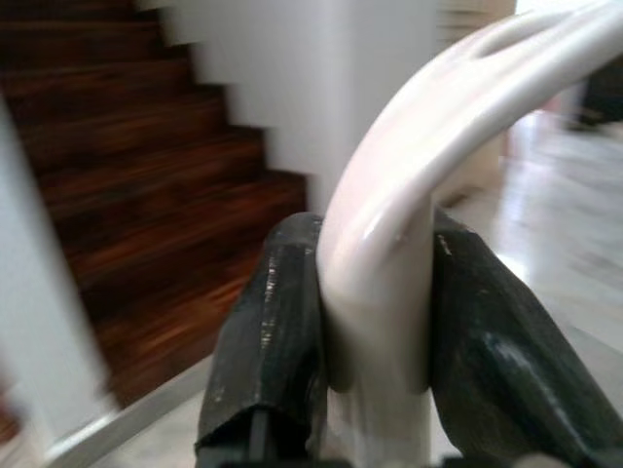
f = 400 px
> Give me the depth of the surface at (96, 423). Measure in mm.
about 889 mm
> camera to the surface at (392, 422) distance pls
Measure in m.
about 0.075 m
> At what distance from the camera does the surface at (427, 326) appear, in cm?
about 6.8 cm
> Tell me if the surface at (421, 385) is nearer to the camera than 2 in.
no
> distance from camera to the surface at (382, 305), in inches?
about 2.4 in
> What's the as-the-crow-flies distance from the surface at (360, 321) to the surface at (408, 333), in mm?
about 10 mm
